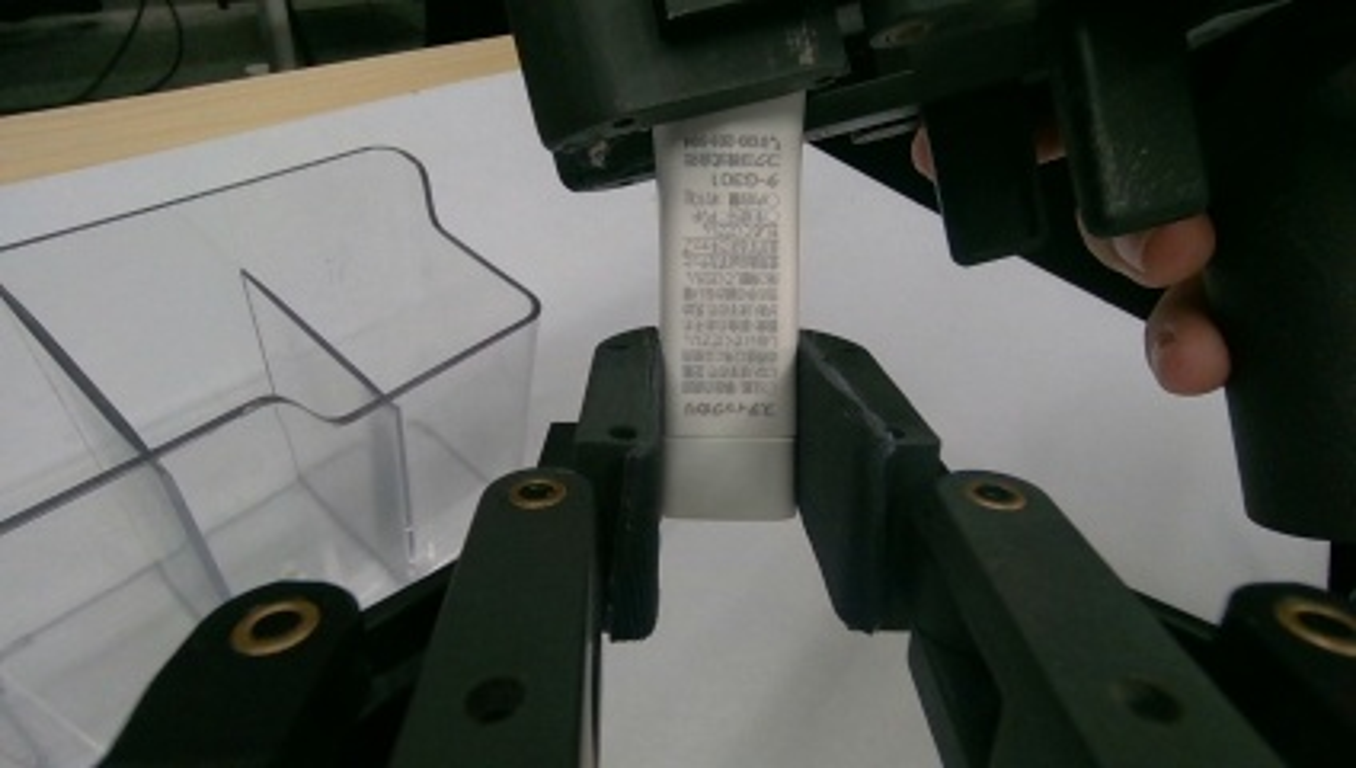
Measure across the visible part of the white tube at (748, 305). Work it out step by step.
Real size ≈ 1.7 cm
Edge pixels: (663, 305), (797, 305)
Size in pixels = 797 - 663 = 134 px
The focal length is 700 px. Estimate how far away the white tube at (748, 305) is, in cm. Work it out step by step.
Distance from the camera = focal length · real size / size in pixels = 700 · 1.7 / 134 = 8.9 cm
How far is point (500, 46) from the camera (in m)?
0.52
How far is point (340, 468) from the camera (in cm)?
13.7
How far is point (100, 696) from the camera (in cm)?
12.1
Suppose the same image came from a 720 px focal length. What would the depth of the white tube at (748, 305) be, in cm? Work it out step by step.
Distance from the camera = focal length · real size / size in pixels = 720 · 1.7 / 134 = 9.1 cm
